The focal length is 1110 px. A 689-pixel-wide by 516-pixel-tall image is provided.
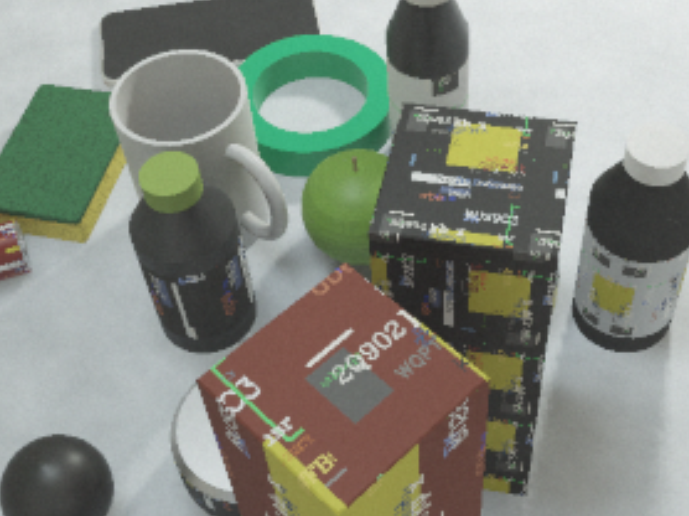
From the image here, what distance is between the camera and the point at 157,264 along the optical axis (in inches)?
22.64

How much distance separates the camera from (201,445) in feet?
1.84

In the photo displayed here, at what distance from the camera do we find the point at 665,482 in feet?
1.86

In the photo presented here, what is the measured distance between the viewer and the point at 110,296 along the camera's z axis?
2.188 ft

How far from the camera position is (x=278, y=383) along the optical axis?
37.6 centimetres

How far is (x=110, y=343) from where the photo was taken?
2.119ft
